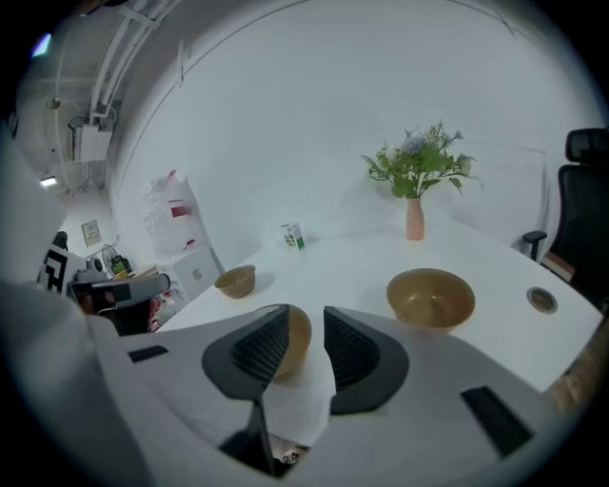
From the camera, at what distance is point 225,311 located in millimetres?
292

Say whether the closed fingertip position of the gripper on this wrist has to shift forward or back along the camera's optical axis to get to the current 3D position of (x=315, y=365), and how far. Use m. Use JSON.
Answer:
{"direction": "forward", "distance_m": 0.042}

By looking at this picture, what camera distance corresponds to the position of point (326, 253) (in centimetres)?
47.6

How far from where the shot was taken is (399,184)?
0.371 metres

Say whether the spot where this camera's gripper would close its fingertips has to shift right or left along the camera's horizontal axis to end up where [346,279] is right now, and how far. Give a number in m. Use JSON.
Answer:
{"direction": "right", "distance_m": 0.098}

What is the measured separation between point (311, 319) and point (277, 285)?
15.6cm

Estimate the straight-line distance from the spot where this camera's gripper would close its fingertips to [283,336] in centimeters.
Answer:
2.5

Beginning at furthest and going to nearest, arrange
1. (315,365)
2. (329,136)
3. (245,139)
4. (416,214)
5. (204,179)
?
(204,179)
(245,139)
(329,136)
(416,214)
(315,365)

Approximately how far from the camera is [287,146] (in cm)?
53.9

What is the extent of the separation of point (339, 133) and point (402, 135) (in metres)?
0.244

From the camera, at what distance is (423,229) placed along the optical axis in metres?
0.378

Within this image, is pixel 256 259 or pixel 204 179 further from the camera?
pixel 204 179

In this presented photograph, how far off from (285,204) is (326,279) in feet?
1.345

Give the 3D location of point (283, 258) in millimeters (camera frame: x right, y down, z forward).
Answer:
(-89, 71, 530)

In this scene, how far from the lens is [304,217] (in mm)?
626

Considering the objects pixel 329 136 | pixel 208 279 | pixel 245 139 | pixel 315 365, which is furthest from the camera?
pixel 208 279

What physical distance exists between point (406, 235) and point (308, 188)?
1.342 ft

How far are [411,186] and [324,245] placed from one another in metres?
0.351

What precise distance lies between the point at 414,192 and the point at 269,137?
59.6cm

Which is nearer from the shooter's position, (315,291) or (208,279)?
(315,291)

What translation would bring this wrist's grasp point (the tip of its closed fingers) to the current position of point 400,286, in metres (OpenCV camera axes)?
(0.145, 0.018, 0.080)

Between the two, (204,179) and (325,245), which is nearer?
(325,245)

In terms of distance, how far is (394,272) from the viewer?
287 millimetres

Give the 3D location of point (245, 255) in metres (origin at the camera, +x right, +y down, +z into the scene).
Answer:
(-0.362, 0.094, 0.798)

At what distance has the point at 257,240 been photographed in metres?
0.736

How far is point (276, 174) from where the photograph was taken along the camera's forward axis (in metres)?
0.592

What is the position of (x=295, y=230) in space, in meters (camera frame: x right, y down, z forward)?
(-0.044, -0.033, 0.543)
